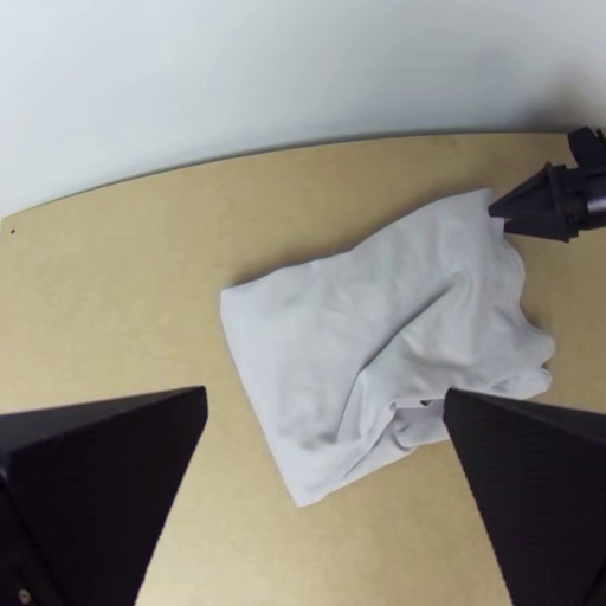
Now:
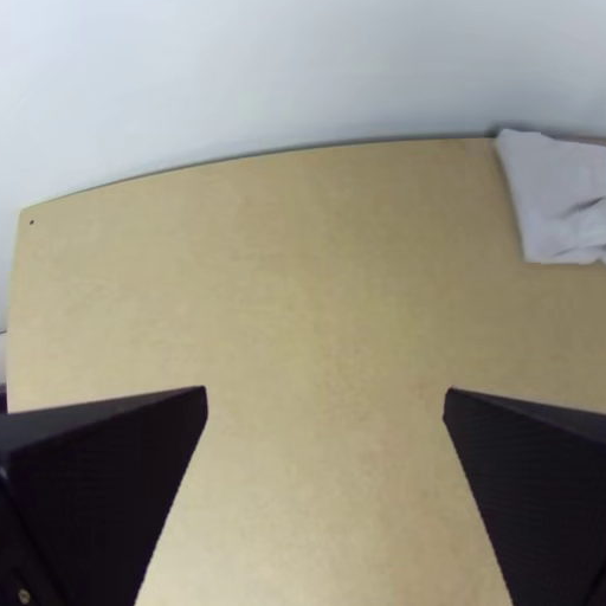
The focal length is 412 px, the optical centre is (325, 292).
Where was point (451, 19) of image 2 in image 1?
[439, 13]
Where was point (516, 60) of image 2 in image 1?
[507, 55]
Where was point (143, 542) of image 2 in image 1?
on the gripper
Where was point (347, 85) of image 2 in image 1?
[332, 83]
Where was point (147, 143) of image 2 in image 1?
[127, 147]
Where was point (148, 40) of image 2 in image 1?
[124, 42]
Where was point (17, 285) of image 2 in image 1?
[0, 297]
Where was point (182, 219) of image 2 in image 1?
[165, 225]
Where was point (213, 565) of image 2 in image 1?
[205, 577]
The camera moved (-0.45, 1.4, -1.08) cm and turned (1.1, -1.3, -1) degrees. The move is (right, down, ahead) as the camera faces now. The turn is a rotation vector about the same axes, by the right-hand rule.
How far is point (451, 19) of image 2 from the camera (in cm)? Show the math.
Match in image 1: (439, 13)
Lens distortion: too large to triangulate
Depth by eye ≈ 37.1 cm
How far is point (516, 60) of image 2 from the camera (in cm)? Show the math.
Match in image 1: (507, 55)
Lens distortion: too large to triangulate
Depth by eye ≈ 44.4 cm
